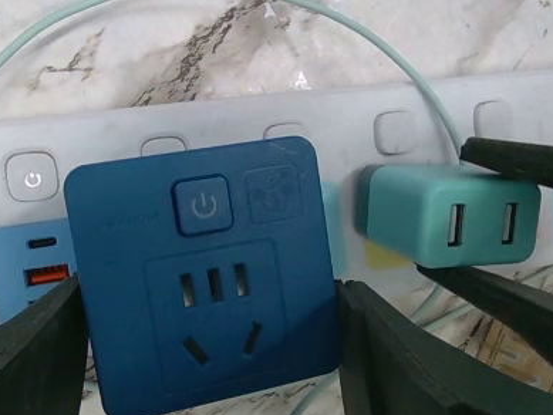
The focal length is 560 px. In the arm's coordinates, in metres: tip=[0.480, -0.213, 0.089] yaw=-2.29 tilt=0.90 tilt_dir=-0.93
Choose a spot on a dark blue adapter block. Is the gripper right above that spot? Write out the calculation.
Dark blue adapter block: at (201, 245)
Going straight down, the gripper lands at: (219, 293)
Gap right in the picture ~ -0.010 m
Gap up in the picture ~ 0.014 m
Picture right, in the arm's axes = (cos(yaw), sin(yaw)) = (cos(-2.29), sin(-2.29)) = (-0.659, -0.752)
Picture up, in the arm's axes = (-sin(yaw), cos(yaw)) = (0.752, -0.659)
Move = gap right * picture right + gap up * picture up = -0.010 * (-0.659, -0.752) + 0.014 * (0.752, -0.659) = (0.017, -0.002) m
New position = tip + move = (0.480, -0.213) + (0.017, -0.002) = (0.497, -0.215) m
Distance to move = sqrt(0.017**2 + (-0.002)**2) = 0.017 m
Lined up (within 0.02 m)? 0.017 < 0.02, so yes
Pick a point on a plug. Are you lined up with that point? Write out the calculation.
Plug: at (447, 216)
Going straight down, the gripper lands at: (219, 293)
Gap right in the picture ~ 0.063 m
Gap up in the picture ~ 0.021 m
Picture right, in the arm's axes = (cos(yaw), sin(yaw)) = (cos(-2.29), sin(-2.29)) = (-0.659, -0.752)
Picture up, in the arm's axes = (-sin(yaw), cos(yaw)) = (0.752, -0.659)
Move = gap right * picture right + gap up * picture up = 0.063 * (-0.659, -0.752) + 0.021 * (0.752, -0.659) = (-0.026, -0.061) m
New position = tip + move = (0.480, -0.213) + (-0.026, -0.061) = (0.454, -0.274) m
Distance to move = sqrt((-0.026)**2 + (-0.061)**2) = 0.066 m
Lined up (within 0.02 m)? 0.066 >= 0.02, so no
